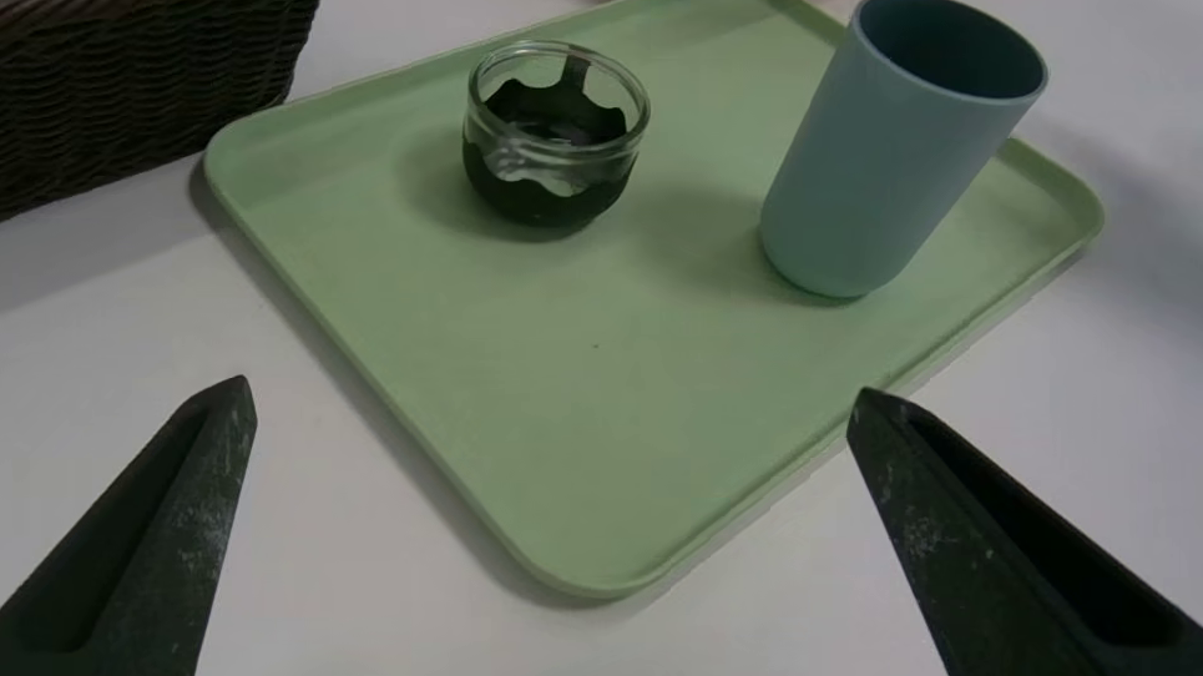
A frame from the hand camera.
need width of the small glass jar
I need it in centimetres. 7.0
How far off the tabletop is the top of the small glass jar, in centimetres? 5.3
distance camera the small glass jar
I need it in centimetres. 36.6
